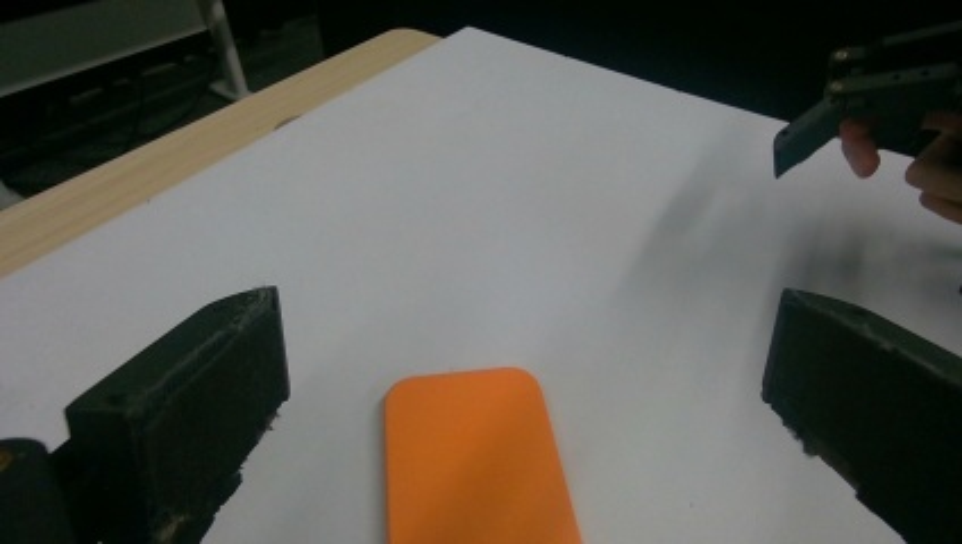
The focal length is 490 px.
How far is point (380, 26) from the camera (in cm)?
149.2
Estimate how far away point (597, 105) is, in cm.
45.4
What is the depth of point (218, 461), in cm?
6.8
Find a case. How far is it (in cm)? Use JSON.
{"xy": [477, 461], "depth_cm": 21.0}
